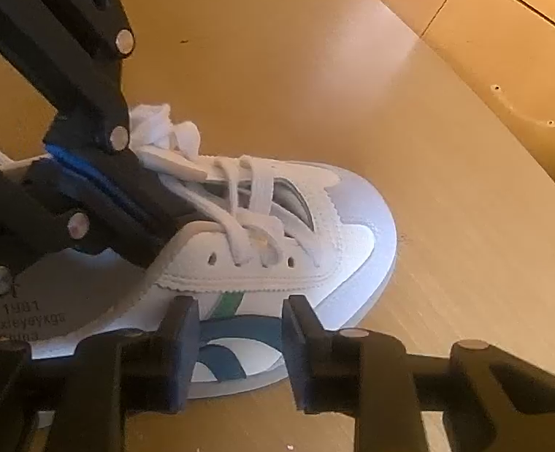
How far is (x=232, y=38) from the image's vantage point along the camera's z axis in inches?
18.71

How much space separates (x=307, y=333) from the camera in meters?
0.119

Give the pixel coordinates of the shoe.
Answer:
(291,244)

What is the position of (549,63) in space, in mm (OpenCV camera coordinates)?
(325, -189, 573)

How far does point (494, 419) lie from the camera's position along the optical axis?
7.5cm

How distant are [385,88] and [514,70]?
0.657ft

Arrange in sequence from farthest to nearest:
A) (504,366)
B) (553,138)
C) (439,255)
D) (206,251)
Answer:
(553,138) → (439,255) → (206,251) → (504,366)

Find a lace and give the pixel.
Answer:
(226, 222)

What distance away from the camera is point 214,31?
47.0 centimetres

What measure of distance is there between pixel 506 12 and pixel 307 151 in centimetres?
32.3

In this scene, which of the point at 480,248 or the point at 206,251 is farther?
the point at 480,248

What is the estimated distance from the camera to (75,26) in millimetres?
131

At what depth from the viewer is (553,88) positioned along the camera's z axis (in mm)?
595

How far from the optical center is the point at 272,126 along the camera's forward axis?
1.396 feet

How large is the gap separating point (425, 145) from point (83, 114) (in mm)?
397

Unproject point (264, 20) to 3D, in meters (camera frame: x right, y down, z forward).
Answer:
(-0.011, -0.202, 0.512)

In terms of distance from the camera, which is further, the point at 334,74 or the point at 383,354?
the point at 334,74

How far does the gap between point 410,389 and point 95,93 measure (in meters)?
0.107

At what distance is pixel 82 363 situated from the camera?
9.4 centimetres

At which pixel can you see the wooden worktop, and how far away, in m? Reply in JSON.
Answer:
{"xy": [488, 178], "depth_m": 0.499}
